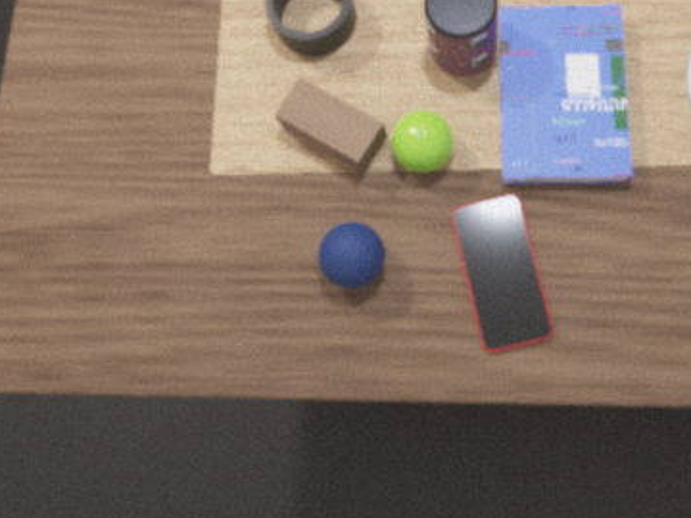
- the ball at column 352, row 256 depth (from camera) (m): 0.877
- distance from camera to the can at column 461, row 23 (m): 0.852
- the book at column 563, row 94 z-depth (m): 0.909
